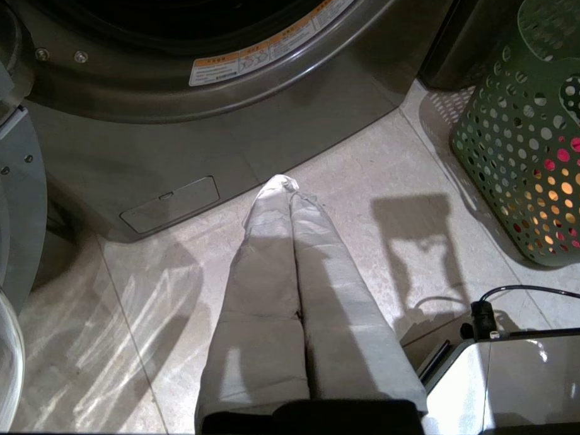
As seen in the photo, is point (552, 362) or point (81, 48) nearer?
point (81, 48)

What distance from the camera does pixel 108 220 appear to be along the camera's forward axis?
25.52 inches

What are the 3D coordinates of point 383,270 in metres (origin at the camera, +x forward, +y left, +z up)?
(0.789, -0.173, -0.100)

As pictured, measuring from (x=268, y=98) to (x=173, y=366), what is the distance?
489 millimetres

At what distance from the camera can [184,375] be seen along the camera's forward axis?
0.713 meters

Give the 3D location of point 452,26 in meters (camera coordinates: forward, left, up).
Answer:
(0.763, -0.286, 0.340)

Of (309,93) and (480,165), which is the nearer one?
(309,93)

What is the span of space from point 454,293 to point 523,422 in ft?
1.047

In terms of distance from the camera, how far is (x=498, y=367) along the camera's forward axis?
0.495 metres

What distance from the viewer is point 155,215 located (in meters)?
0.710

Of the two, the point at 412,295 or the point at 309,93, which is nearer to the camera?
the point at 309,93

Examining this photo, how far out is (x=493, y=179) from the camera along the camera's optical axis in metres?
0.770

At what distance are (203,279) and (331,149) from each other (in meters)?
0.373

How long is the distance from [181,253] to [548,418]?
1.980ft

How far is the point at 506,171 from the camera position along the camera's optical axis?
2.383 feet

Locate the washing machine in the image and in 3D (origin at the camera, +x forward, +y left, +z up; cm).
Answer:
(162,135), at (52.7, 16.8, 10.7)

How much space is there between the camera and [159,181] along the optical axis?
0.615m

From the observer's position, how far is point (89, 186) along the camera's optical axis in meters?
0.544
